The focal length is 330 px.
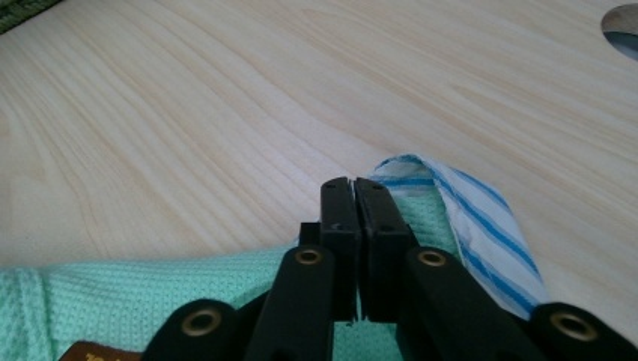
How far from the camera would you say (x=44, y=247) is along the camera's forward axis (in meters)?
0.135

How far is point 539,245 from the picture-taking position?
11.9cm

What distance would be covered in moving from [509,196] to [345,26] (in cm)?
11.9

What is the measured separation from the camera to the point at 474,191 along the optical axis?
105 millimetres

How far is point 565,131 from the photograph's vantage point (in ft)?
0.453

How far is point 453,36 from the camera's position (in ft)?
0.548

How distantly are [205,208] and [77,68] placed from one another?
12.3 cm

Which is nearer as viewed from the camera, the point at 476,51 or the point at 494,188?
the point at 494,188

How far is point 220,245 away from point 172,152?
0.053 m

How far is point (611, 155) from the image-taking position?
0.132m

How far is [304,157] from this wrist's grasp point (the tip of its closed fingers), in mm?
39

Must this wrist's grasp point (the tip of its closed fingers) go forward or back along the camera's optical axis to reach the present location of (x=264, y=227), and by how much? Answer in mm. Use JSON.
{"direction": "forward", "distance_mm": 19}

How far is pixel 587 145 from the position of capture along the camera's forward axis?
13.5cm

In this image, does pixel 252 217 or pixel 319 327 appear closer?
pixel 319 327

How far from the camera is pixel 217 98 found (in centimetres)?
16.2

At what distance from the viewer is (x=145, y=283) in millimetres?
97

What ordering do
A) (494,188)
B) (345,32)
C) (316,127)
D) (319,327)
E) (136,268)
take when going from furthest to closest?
1. (345,32)
2. (316,127)
3. (494,188)
4. (136,268)
5. (319,327)

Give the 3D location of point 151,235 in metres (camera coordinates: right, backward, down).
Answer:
(-0.068, -0.133, 0.022)

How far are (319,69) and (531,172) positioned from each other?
106 mm

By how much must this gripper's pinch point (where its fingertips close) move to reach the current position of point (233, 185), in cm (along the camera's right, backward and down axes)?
(-4.5, -2.8, -0.6)

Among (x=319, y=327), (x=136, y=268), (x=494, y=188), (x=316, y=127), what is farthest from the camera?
(x=316, y=127)

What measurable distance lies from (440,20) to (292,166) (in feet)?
0.375

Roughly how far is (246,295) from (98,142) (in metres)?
0.119

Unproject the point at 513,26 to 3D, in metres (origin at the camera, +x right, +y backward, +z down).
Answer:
(0.101, -0.167, -0.080)

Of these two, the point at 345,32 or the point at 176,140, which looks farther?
the point at 345,32

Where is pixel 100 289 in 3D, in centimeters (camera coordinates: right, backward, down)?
(-6.5, -9.6, 3.2)

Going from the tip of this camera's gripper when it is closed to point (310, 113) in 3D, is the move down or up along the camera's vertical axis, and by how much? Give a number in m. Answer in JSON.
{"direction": "up", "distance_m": 0.040}
